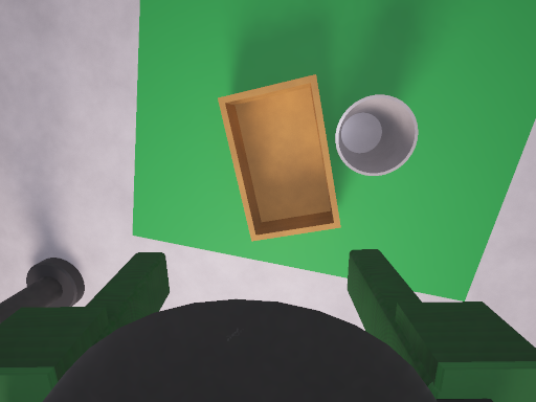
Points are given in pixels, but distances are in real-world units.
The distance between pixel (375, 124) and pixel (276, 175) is 142 millimetres.
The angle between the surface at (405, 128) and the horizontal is 82°.
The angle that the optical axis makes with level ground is 73°.
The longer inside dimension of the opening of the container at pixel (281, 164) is 164 millimetres.
